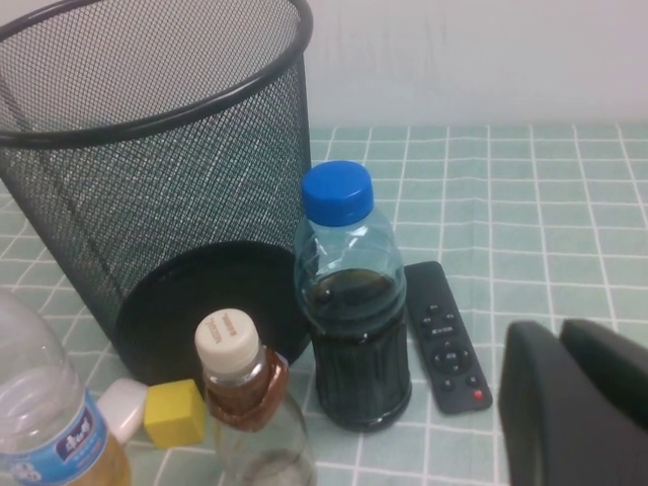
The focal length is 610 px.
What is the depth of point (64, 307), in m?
0.68
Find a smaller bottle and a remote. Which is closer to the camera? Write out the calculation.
Smaller bottle: at (261, 442), depth ≈ 37.9 cm
Remote: at (460, 387), depth ≈ 50.6 cm
Comparison: 37.9 < 50.6
Answer: smaller bottle
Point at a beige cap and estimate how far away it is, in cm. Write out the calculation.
Location: (226, 334)
Edge pixels: (215, 311), (238, 371)
Size in the image = sqrt((238 - 215)^2 + (371 - 311)^2) = 64 px
Actual size ≈ 3.8 cm
Depth = focal length * actual size / size in the image = 610 * 3.8 / 64 = 36.2 cm
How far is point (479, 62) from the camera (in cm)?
76.9
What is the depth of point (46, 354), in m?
0.38
